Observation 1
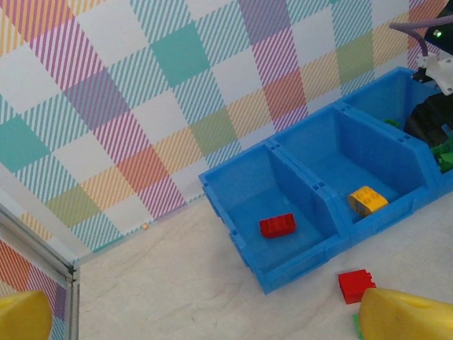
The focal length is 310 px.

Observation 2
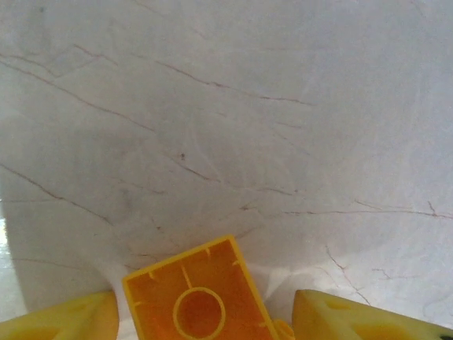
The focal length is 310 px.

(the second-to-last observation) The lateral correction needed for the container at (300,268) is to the right.
